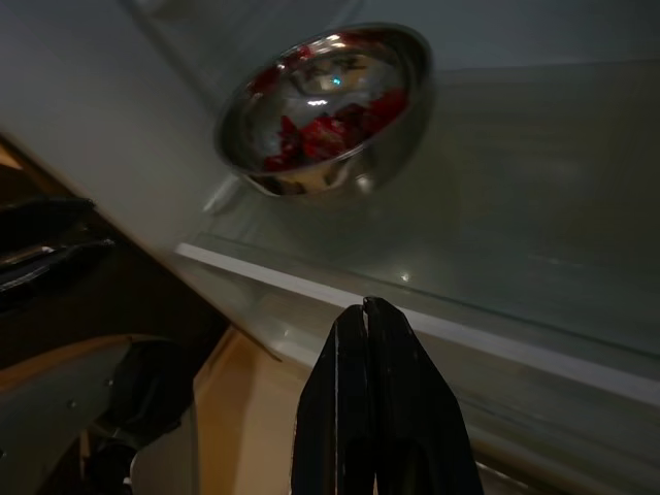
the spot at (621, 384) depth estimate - 0.204 m.
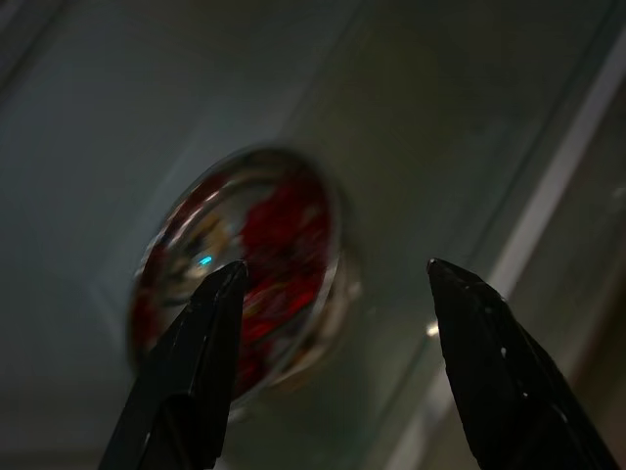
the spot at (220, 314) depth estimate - 0.082 m.
